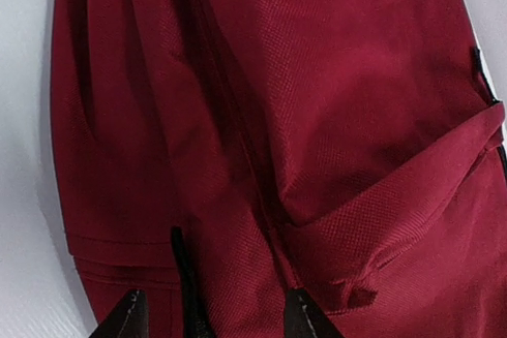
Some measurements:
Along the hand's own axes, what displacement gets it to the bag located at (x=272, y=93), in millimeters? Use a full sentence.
The gripper-frame move from the fingertips to the bag located at (x=272, y=93) is 15 millimetres right, 49 millimetres up and 38 millimetres forward.

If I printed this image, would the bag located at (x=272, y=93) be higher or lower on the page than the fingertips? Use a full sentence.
In the image, the bag located at (x=272, y=93) appears higher than the fingertips.

